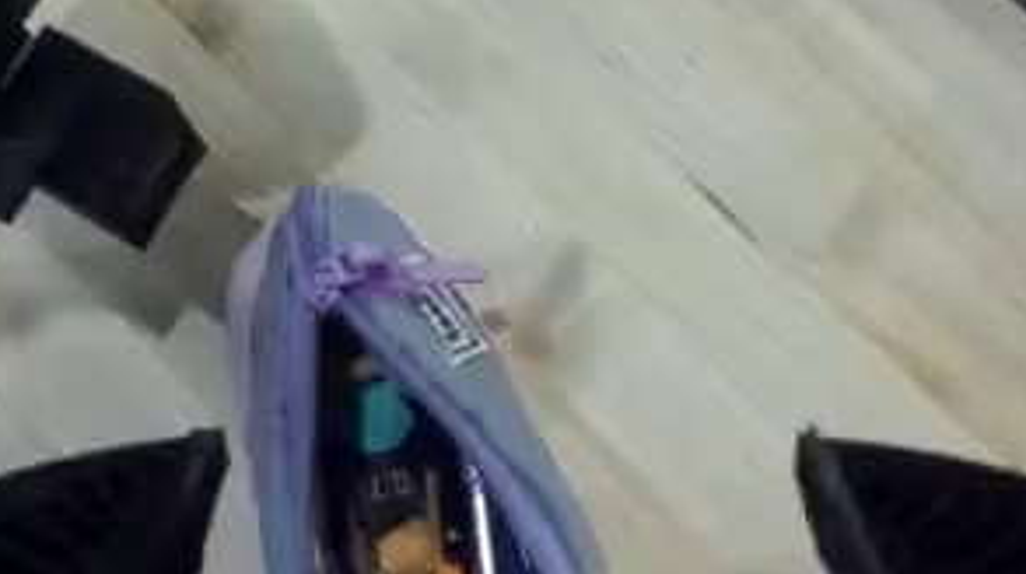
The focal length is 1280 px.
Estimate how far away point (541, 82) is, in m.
0.475
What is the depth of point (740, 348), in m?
0.455
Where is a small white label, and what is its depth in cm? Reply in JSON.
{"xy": [439, 302], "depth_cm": 40.2}
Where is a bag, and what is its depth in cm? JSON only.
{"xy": [386, 421], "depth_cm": 41.5}
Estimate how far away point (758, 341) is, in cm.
45.5
